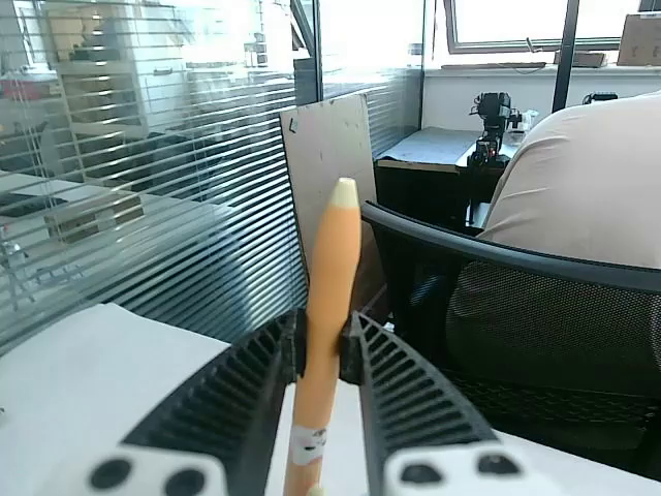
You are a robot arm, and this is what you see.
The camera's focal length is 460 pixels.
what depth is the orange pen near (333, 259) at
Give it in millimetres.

Looks like 125 millimetres.

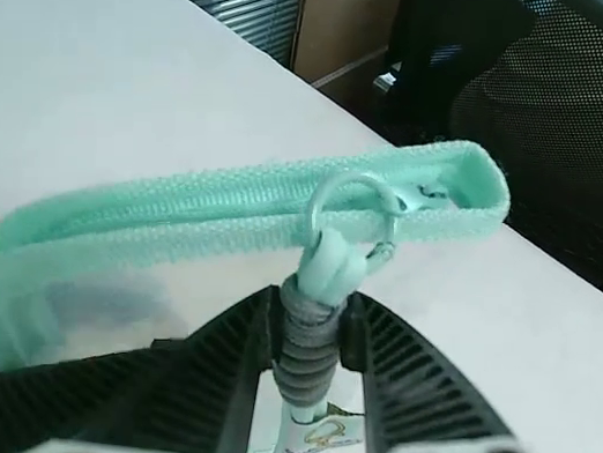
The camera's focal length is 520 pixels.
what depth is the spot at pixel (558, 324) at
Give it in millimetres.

Looks like 404 millimetres.

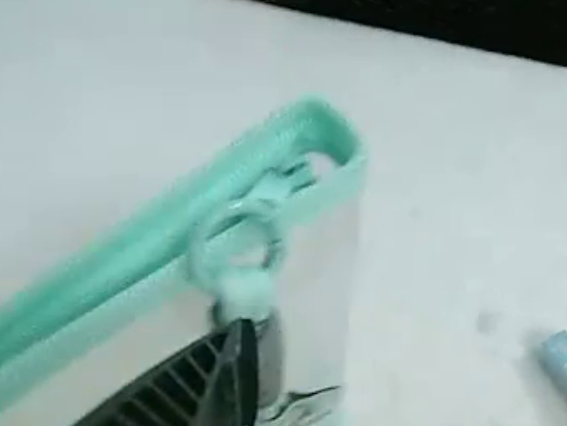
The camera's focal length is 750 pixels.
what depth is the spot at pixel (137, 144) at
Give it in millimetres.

Looks like 466 millimetres.

